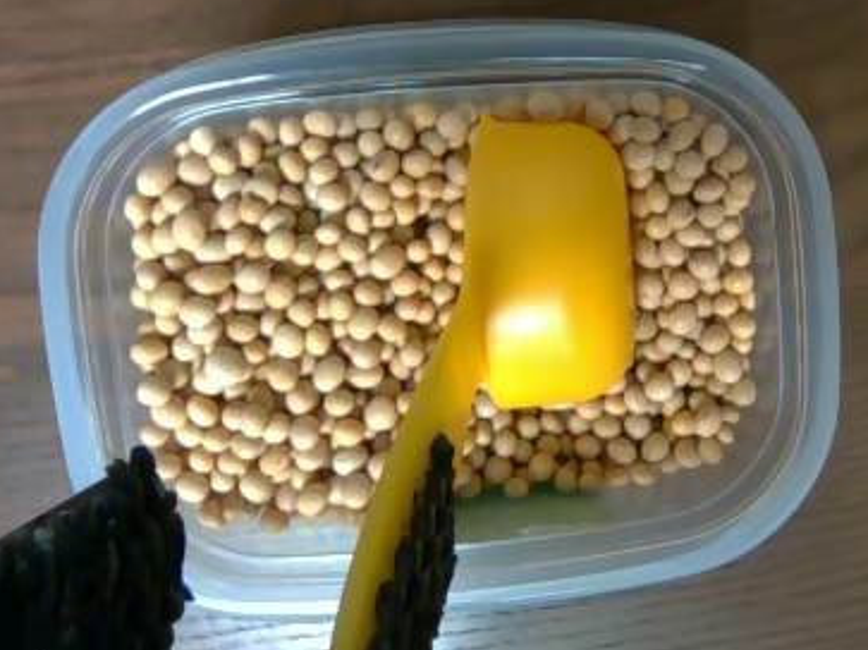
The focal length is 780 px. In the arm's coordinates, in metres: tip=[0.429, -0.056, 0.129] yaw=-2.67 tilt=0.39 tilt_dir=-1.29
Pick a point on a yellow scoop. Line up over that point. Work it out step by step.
Yellow scoop: at (534, 342)
Where the gripper would land: (518, 392)
Error right in the image ≈ 0.003 m
Error up in the image ≈ 0.011 m
Image right, in the arm's axes = (cos(yaw), sin(yaw)) = (cos(-2.67), sin(-2.67)) = (-0.891, -0.454)
Image up, in the arm's axes = (-sin(yaw), cos(yaw)) = (0.454, -0.891)
Move = error right * image right + error up * image up = 0.003 * (-0.891, -0.454) + 0.011 * (0.454, -0.891) = (0.002, -0.011) m
Target = tip + move = (0.429, -0.056) + (0.002, -0.011) = (0.431, -0.067) m
Length of the move = sqrt(0.002^2 + (-0.011)^2) = 0.011 m
Already lined up (within 0.02 m)? 0.011 < 0.02, so yes
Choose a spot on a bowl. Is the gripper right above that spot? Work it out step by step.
Bowl: at (551, 548)
Where the gripper would land: (518, 392)
Error right in the image ≈ 0.007 m
Error up in the image ≈ -0.036 m
Image right, in the arm's axes = (cos(yaw), sin(yaw)) = (cos(-2.67), sin(-2.67)) = (-0.891, -0.454)
Image up, in the arm's axes = (-sin(yaw), cos(yaw)) = (0.454, -0.891)
Move = error right * image right + error up * image up = 0.007 * (-0.891, -0.454) + (-0.036) * (0.454, -0.891) = (-0.023, 0.029) m
Target = tip + move = (0.429, -0.056) + (-0.023, 0.029) = (0.406, -0.027) m
Length of the move = sqrt((-0.023)^2 + 0.029^2) = 0.037 m
Lined up (within 0.02 m)? 0.037 >= 0.02, so no
